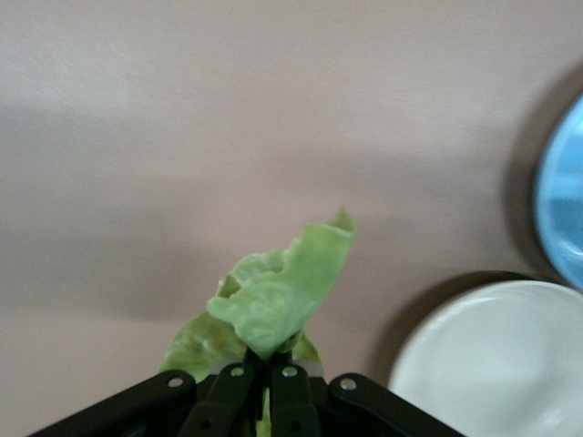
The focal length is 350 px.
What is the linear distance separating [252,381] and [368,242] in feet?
0.59

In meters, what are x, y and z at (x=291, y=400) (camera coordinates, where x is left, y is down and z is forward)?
(0.001, 0.051, 0.100)

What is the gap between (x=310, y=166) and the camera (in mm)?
259

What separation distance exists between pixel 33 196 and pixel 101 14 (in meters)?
0.13

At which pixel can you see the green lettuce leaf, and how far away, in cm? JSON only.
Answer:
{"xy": [273, 292], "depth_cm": 12.3}

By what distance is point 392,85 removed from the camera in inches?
9.80

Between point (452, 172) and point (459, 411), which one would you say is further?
point (459, 411)

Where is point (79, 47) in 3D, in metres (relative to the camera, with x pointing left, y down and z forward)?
(0.138, -0.113, 0.226)

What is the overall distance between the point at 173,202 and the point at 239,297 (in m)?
0.15

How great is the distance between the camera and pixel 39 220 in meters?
0.25

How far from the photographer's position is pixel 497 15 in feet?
0.80

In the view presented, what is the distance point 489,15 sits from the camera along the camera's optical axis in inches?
9.55

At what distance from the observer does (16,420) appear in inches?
11.50

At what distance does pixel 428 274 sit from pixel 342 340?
0.09 metres

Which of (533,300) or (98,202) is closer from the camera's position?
(98,202)

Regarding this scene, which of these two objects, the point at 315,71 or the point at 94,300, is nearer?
the point at 315,71

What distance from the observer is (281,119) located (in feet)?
0.81

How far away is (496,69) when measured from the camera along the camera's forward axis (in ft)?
0.83
